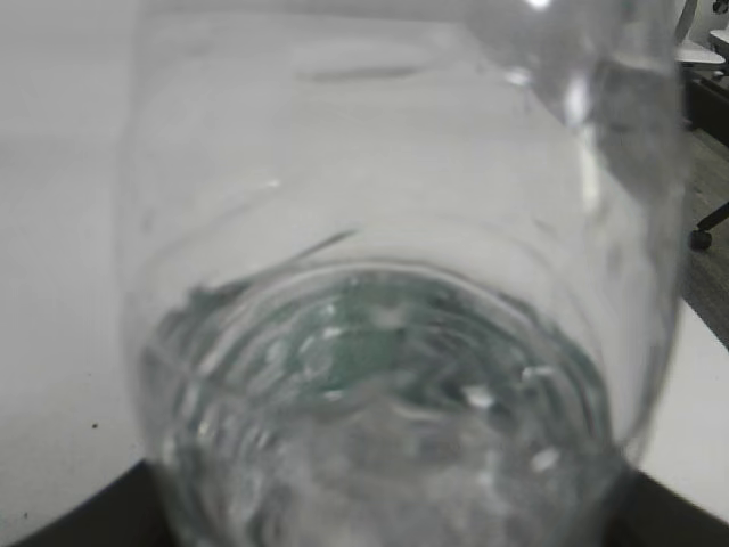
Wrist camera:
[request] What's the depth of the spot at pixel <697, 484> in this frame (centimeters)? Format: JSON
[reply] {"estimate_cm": 17.1}
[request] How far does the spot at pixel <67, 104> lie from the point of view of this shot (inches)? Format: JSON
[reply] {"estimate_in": 14.4}
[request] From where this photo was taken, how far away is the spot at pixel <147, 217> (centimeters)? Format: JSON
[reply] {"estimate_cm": 26.4}
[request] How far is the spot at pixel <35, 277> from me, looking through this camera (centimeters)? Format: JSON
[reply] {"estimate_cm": 22.6}
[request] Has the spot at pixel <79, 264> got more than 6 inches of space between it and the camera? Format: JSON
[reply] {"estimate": true}
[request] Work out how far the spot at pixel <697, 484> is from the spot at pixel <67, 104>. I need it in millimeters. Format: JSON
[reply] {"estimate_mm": 388}
